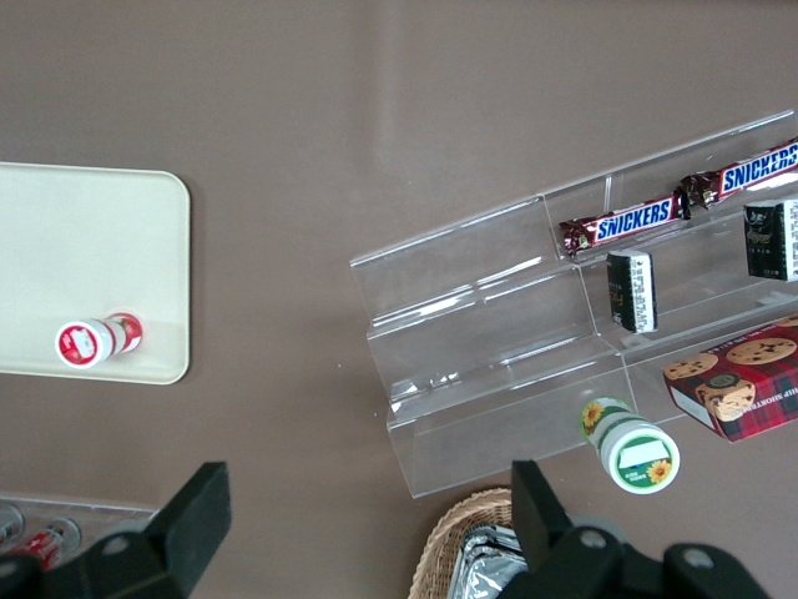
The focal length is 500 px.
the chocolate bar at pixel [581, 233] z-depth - 50 cm.
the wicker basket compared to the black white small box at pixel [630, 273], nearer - The black white small box.
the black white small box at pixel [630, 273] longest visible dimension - 8 cm.
